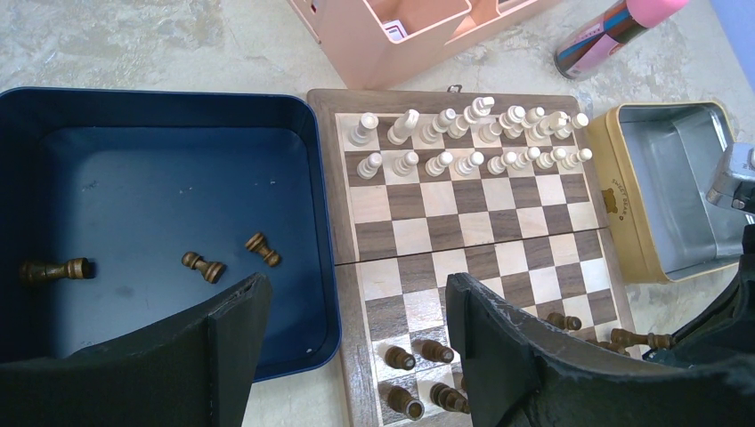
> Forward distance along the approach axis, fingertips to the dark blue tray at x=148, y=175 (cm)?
12.6 cm.
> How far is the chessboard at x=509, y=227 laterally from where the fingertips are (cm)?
Right by 12.1 cm.
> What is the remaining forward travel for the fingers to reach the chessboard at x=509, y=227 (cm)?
14.2 cm.
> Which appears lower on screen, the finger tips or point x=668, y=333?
Point x=668, y=333.
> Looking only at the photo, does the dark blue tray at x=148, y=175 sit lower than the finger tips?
No.
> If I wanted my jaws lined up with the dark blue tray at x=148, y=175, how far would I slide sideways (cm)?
Left by 16.2 cm.
